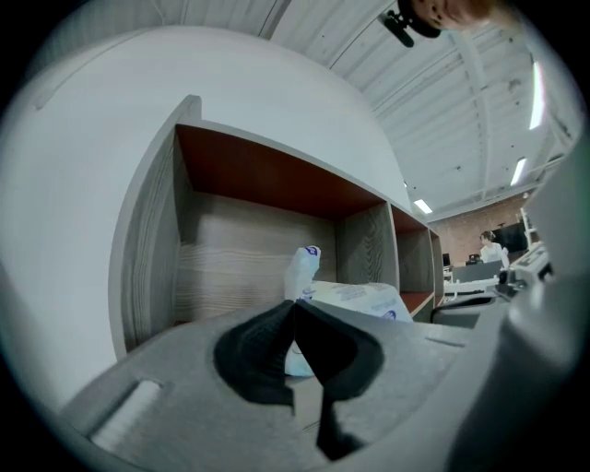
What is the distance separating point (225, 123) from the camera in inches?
9.27

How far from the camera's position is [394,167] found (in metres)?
0.676

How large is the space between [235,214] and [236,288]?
4.66 inches

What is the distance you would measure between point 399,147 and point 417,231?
225.4 cm

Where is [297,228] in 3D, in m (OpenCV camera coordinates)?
(0.003, -0.013, 0.270)

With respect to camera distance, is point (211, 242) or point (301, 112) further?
point (301, 112)

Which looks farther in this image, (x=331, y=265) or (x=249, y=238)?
(x=331, y=265)

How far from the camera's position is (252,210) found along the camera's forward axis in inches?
9.17

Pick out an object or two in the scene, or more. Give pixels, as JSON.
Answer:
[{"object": "pack", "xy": [355, 298]}, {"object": "person", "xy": [490, 246]}]

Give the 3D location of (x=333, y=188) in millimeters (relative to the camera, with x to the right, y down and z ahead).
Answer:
(53, -66, 188)

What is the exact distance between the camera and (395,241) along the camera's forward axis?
197 millimetres

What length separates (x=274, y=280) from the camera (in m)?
0.228

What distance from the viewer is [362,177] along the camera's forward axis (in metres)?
0.438

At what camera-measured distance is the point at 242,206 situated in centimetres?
22.7

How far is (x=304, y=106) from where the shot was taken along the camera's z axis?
384mm

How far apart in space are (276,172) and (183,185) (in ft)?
0.396

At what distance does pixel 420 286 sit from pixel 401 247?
0.148m

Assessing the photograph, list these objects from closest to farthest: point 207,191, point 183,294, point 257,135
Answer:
point 257,135 → point 183,294 → point 207,191
